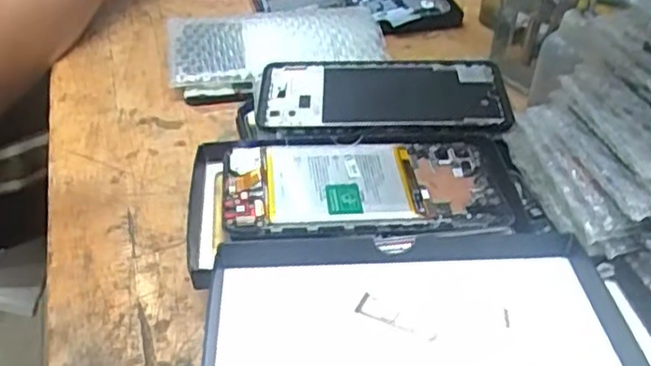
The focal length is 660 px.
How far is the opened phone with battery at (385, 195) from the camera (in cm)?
37.0
